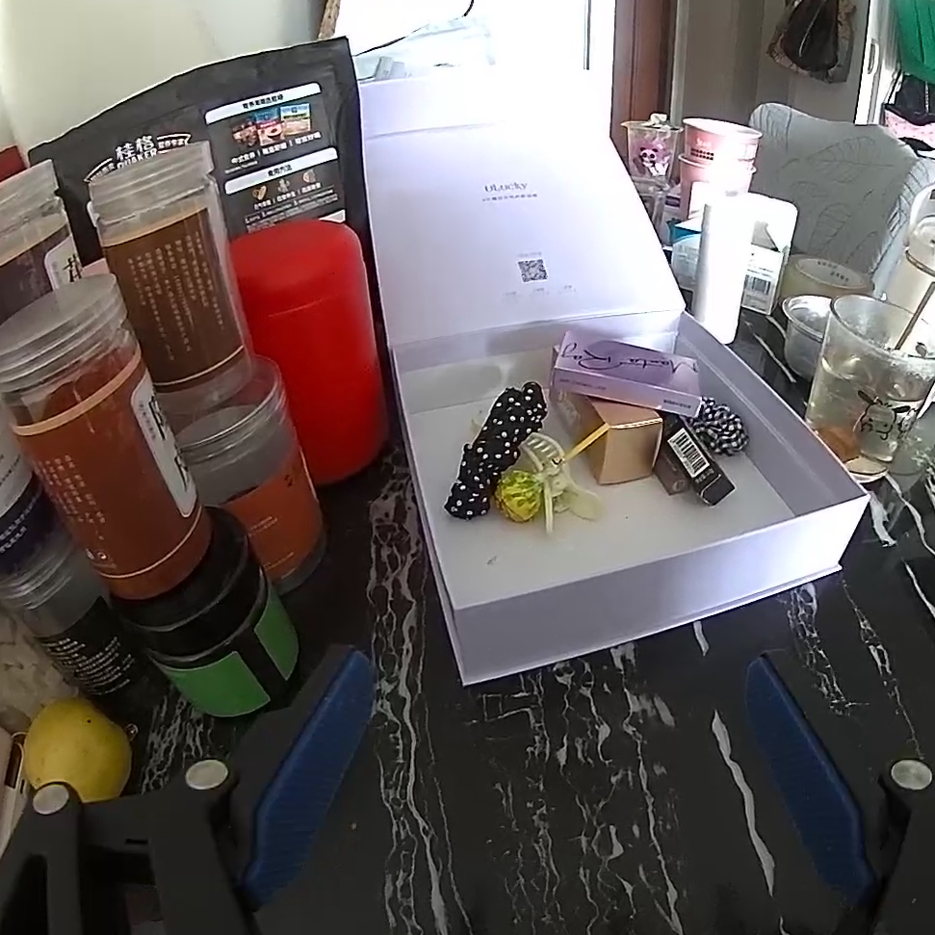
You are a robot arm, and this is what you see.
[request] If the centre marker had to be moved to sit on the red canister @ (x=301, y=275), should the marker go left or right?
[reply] Left
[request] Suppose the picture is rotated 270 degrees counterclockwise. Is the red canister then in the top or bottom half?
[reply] Top
